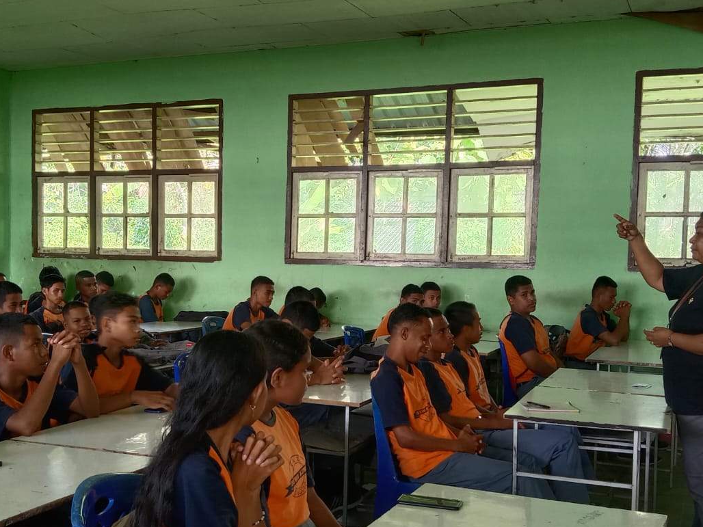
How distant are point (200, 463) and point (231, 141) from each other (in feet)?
21.4

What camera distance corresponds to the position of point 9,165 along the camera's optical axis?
345 inches

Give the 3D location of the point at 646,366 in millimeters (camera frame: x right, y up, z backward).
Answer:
(1929, -674, -5371)

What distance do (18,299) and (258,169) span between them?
276 centimetres

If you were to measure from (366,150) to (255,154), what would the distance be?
1.12 meters

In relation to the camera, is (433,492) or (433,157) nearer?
(433,492)

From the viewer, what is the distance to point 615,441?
149 inches

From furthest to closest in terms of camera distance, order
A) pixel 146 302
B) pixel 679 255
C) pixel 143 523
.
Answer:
pixel 146 302
pixel 679 255
pixel 143 523

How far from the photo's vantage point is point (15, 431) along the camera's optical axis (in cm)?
286

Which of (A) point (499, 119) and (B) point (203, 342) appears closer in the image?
(B) point (203, 342)

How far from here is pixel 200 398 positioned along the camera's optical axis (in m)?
1.67

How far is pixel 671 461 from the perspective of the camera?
5171 millimetres

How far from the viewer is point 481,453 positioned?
143 inches

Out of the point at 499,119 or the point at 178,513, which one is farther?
the point at 499,119

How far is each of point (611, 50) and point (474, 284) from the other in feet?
7.11

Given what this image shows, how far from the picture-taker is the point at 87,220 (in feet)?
27.8

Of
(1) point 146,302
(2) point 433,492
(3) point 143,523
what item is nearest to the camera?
(3) point 143,523

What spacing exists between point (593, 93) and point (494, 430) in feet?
12.0

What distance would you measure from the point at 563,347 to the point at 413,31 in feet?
9.79

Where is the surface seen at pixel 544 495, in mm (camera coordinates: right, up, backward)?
(826, -994, -3478)

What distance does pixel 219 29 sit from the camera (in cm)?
706

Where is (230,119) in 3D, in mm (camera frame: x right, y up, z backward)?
(-1164, 1385, -7863)

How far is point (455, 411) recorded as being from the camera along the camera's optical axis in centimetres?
384
